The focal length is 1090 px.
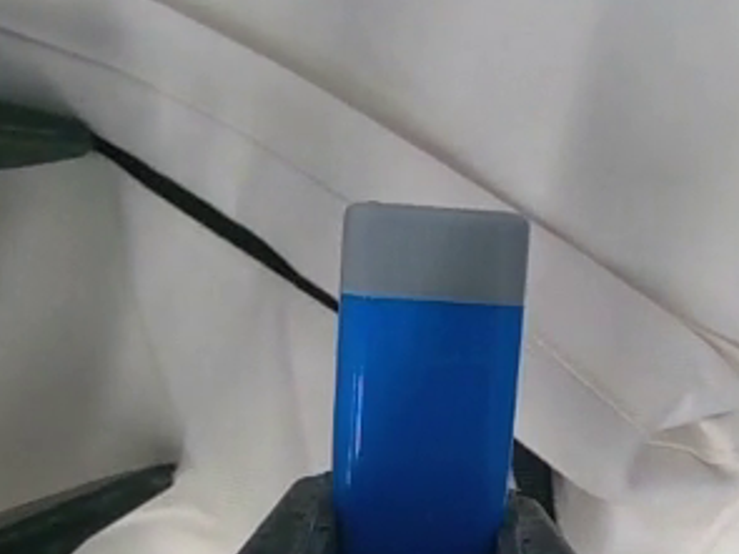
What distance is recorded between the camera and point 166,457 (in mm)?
271

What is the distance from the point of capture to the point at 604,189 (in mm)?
238

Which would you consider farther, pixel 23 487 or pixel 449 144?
pixel 23 487

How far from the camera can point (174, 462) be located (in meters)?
0.270

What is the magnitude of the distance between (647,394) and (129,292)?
0.413 feet

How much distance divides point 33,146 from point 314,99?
0.066 meters

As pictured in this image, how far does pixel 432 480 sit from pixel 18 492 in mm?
180

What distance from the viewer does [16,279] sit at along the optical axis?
27.2 cm

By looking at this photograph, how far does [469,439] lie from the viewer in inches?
4.90

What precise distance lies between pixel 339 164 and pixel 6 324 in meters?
0.094

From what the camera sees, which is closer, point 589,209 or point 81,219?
point 589,209

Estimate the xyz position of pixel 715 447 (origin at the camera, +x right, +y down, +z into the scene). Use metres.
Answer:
(0.079, 0.039, 0.241)

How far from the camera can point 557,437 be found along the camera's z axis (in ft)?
0.756

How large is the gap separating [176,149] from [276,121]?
0.077ft

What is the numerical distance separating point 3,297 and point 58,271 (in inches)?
0.61

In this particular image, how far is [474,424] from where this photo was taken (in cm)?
12.4

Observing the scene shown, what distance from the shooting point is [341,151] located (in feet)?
0.811

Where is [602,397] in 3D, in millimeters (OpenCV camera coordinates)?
(51, 26, 232)

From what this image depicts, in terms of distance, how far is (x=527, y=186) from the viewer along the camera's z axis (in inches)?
9.51

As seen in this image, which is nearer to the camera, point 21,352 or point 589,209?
point 589,209

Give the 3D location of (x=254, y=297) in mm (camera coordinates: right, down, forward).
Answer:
(-26, 5, 254)
